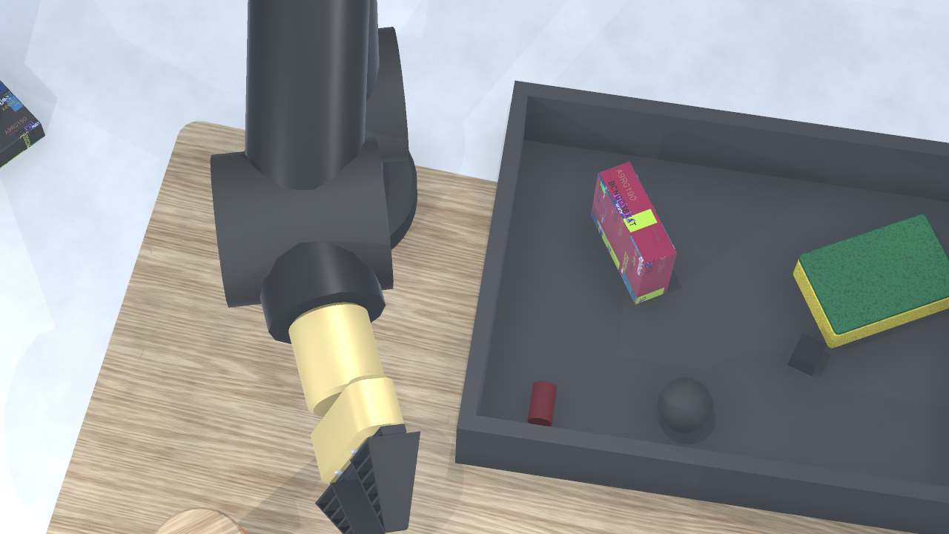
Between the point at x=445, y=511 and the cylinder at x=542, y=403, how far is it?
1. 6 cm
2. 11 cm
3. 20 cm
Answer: 2.
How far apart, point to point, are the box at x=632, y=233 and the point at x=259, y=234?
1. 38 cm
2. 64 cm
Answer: 1.
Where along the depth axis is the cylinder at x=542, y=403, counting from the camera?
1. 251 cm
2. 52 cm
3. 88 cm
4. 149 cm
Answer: 4.
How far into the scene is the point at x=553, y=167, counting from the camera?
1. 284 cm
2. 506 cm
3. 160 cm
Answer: 3.
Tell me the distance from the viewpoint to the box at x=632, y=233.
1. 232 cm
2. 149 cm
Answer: 2.
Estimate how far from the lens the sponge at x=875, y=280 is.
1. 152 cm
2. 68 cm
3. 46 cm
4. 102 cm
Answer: 1.
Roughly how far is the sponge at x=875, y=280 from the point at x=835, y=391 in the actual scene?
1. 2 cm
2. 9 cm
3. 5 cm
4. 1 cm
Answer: 2.
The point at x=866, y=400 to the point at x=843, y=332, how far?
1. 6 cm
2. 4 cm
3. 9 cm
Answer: 1.
